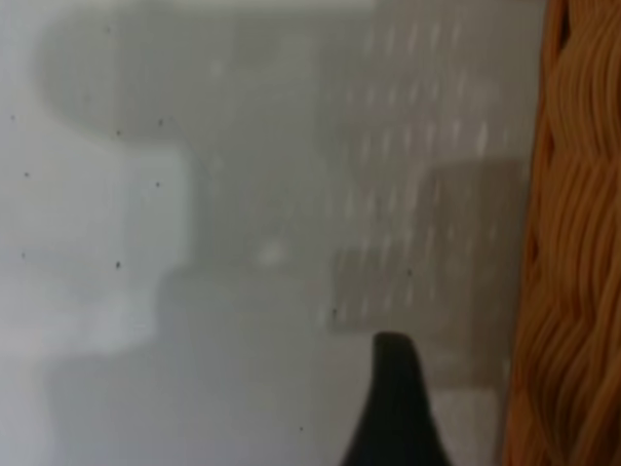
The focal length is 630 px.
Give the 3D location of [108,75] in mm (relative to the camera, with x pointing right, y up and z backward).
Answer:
(-49, 39, -155)

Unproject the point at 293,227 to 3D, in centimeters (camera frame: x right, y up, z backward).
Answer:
(-0.5, 0.2, -16.7)

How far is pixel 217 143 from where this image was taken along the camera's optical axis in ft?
0.53

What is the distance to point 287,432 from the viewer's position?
6.86 inches

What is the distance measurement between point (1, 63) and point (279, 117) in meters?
0.07

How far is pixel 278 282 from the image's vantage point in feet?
0.55

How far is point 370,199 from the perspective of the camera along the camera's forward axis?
0.17m

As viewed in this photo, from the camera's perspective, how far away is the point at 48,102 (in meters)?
0.15

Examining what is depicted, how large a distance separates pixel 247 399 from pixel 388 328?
4.3cm

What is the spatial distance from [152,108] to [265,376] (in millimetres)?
76

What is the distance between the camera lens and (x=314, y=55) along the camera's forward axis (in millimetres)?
162

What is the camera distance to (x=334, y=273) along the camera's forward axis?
0.17 m

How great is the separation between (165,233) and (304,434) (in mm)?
68

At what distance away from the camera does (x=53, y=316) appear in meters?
0.16
